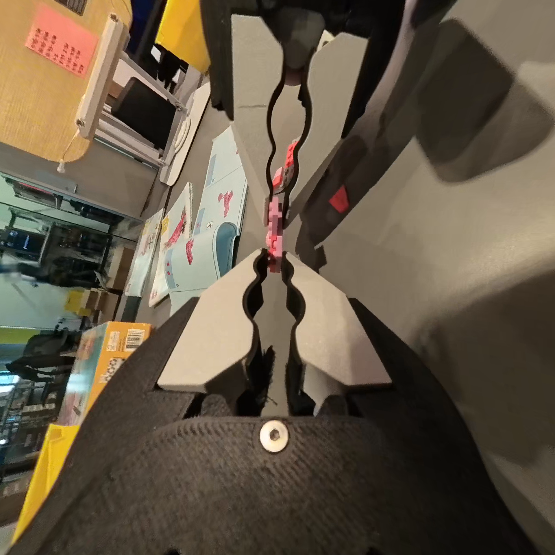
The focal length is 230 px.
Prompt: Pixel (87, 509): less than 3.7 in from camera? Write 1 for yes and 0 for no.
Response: 1

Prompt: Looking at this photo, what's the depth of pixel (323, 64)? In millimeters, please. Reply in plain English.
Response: Pixel (323, 64) appears at a camera distance of 115 mm.

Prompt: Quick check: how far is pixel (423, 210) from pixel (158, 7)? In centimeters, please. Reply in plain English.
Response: Straight-line distance, pixel (423, 210) to pixel (158, 7): 253.2 cm.

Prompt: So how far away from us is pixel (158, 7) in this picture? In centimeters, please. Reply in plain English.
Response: The z-distance from the camera to pixel (158, 7) is 161.9 cm.

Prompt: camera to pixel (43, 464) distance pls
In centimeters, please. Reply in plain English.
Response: In camera coordinates, pixel (43, 464) has a depth of 24.8 cm.

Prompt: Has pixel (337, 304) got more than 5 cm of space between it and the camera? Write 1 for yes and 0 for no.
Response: 1

